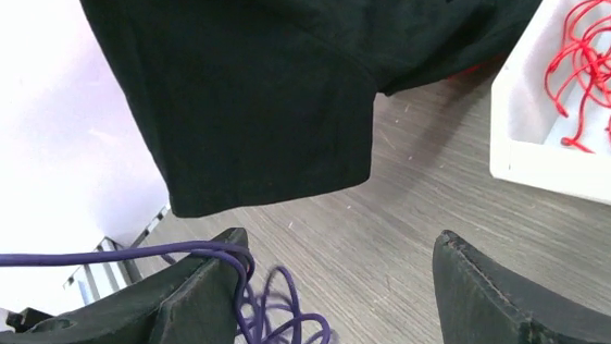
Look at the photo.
### State whether the black garment at (266, 19) appears left or right of the gripper.
(A) left (B) right
(A) left

### gripper pushed 100 millimeters where it points... still short of the black garment at (266, 19)?
(A) Yes (B) No
(A) Yes

